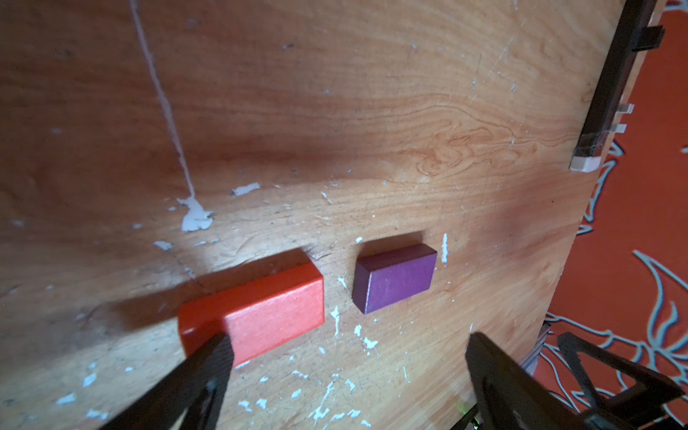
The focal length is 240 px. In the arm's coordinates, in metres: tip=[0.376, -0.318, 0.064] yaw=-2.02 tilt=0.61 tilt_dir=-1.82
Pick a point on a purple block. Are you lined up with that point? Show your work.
Purple block: at (395, 279)
Where the gripper would land if lowered vertically: (315, 303)
Gap right in the picture ≈ 0.054 m
Gap up in the picture ≈ -0.009 m (measured parallel to the ground, though from here the point appears above the landing spot)
Picture right, in the arm's axes = (cos(yaw), sin(yaw)) = (cos(-2.02), sin(-2.02)) = (-0.434, -0.901)
Picture up, in the arm's axes = (-sin(yaw), cos(yaw)) = (0.901, -0.434)
Move = gap right × picture right + gap up × picture up = 0.054 × (-0.434, -0.901) + (-0.009) × (0.901, -0.434) = (-0.032, -0.045) m
New position = tip + move = (0.376, -0.318) + (-0.032, -0.045) = (0.344, -0.363) m
Length of the move = √((-0.032)² + (-0.045)²) = 0.055 m
Lined up (within 0.02 m)? 0.055 ≥ 0.02, so no
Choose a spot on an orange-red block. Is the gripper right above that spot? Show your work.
Orange-red block: at (260, 316)
Where the gripper would land if lowered vertically: (315, 303)
Gap right in the picture ≈ -0.026 m
Gap up in the picture ≈ 0.005 m (measured parallel to the ground, though from here the point appears below the landing spot)
Picture right, in the arm's axes = (cos(yaw), sin(yaw)) = (cos(-2.02), sin(-2.02)) = (-0.434, -0.901)
Picture up, in the arm's axes = (-sin(yaw), cos(yaw)) = (0.901, -0.434)
Move = gap right × picture right + gap up × picture up = -0.026 × (-0.434, -0.901) + 0.005 × (0.901, -0.434) = (0.016, 0.021) m
New position = tip + move = (0.376, -0.318) + (0.016, 0.021) = (0.392, -0.297) m
Length of the move = √(0.016² + 0.021²) = 0.026 m
Lined up (within 0.02 m)? 0.026 ≥ 0.02, so no
